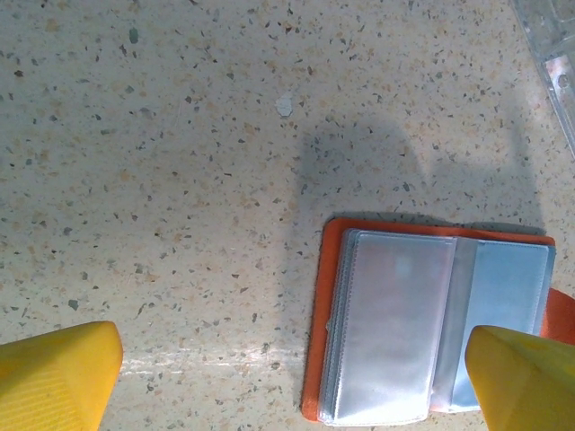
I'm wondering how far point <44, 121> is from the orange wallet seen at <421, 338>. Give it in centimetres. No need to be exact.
About 19 centimetres, straight-line.
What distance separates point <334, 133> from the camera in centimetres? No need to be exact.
Around 16 centimetres.
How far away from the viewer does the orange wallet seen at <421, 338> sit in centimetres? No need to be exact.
Roughly 17 centimetres from the viewpoint.
